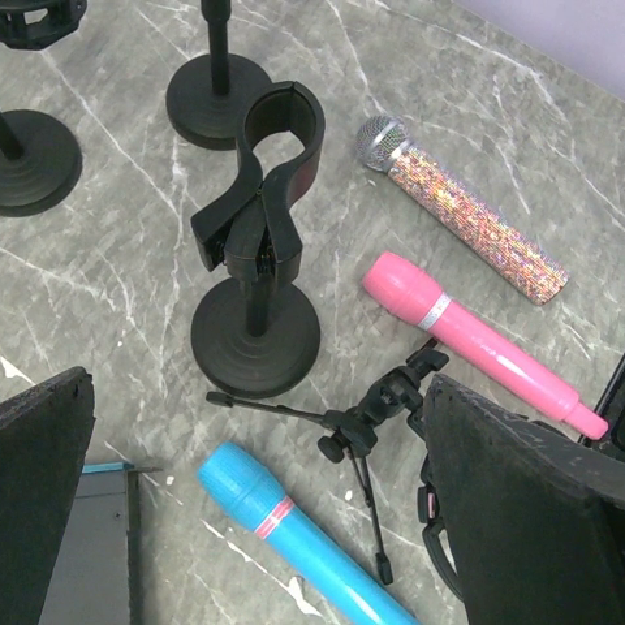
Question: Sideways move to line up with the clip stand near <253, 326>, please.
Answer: left: 0.018 meters

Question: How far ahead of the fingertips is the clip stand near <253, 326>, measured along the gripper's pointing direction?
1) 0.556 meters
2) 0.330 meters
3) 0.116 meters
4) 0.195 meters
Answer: 4

